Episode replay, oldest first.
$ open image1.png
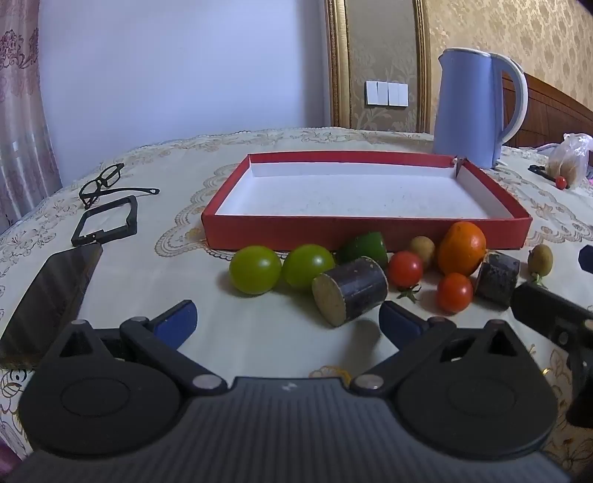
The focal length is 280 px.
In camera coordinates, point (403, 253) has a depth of 18.2 cm.
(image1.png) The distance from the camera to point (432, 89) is 88.7 cm.
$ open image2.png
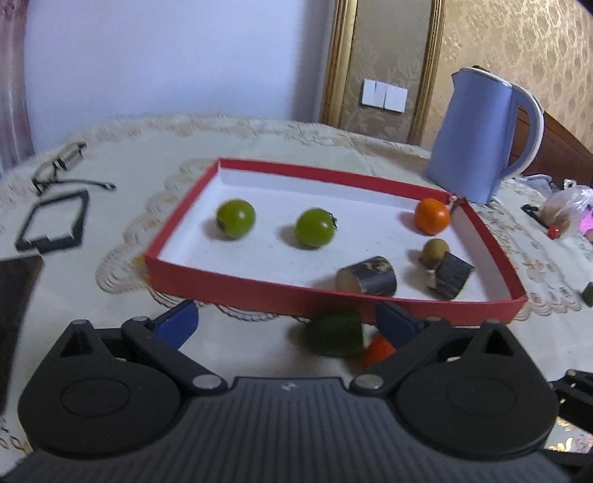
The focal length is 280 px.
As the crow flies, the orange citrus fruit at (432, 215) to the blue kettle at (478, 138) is 22.4 cm.
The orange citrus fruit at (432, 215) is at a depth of 27.6 cm.
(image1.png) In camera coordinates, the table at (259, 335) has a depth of 15.7 cm.
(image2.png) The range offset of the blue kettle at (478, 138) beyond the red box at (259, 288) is 19.1 cm.
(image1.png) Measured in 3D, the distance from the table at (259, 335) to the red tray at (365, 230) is 11.0 cm.
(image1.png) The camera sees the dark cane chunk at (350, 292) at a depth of 14.5 cm.
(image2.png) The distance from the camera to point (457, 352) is 7.7 cm.
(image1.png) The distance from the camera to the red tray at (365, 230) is 20.6 cm.
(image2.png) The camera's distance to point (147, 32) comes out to 65.9 cm.
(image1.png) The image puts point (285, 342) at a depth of 15.2 cm.
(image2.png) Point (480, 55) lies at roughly 76.8 cm from the camera.
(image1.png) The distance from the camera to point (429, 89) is 86.0 cm.
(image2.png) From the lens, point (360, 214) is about 30.4 cm away.
